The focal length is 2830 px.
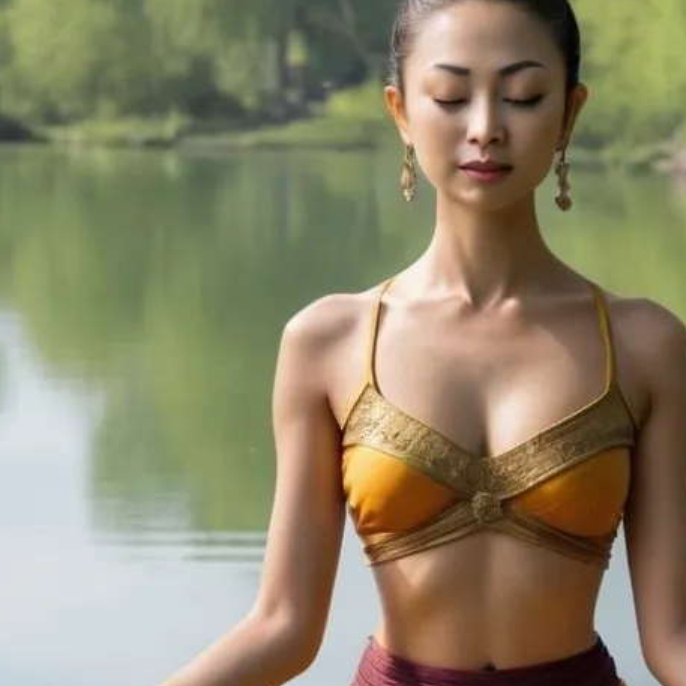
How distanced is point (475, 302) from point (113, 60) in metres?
42.7

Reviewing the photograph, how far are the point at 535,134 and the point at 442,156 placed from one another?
0.14m

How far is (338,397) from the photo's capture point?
413 centimetres

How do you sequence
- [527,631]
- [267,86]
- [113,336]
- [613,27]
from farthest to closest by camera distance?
[267,86], [613,27], [113,336], [527,631]

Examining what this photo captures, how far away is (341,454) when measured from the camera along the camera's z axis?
13.7 feet

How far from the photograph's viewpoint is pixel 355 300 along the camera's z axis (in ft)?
13.8

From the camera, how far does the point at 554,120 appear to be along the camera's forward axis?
406 cm

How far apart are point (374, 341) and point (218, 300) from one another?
470 inches

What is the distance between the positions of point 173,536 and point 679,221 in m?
15.8

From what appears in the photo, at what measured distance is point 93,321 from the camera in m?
15.1

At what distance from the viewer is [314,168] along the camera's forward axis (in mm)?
35838

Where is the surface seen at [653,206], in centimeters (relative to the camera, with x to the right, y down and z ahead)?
(290, -128, 2640)

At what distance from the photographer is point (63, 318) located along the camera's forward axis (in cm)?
1523

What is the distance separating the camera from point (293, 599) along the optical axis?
4084 mm

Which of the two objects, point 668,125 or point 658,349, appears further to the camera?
point 668,125

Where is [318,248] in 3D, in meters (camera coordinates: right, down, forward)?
(-0.17, -0.67, 20.24)

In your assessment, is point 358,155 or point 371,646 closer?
point 371,646

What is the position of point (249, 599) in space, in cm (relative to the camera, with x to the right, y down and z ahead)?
(-24, 66, 728)

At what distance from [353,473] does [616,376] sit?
403mm

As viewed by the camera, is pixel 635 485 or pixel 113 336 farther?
pixel 113 336

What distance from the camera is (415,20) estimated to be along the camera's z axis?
162 inches

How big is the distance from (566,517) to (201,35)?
4236 centimetres

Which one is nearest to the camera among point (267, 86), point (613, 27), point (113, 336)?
point (113, 336)
